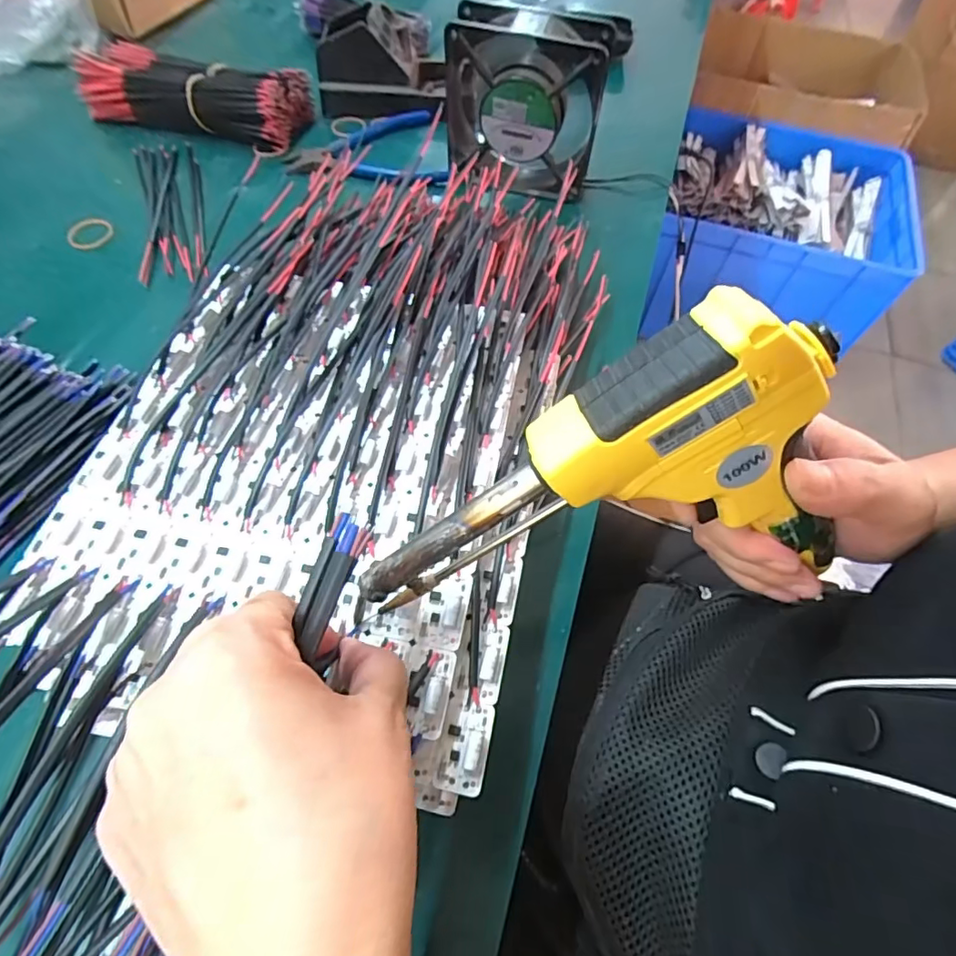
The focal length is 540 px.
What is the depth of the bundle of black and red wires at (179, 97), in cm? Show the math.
Edges: (75, 76), (315, 115)
Real size ≈ 22.9 cm
Size in the image = √((315 - 75)² + (115 - 76)²) = 243 px
Distance = focal length · real size / size in the image = 540 · 22.9 / 243 = 50.9 cm
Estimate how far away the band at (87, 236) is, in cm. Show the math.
Edges: (66, 234), (114, 234)
Real size ≈ 3.9 cm
Size in the image = 114 - 66 = 48 px
Distance = focal length · real size / size in the image = 540 · 3.9 / 48 = 43.9 cm
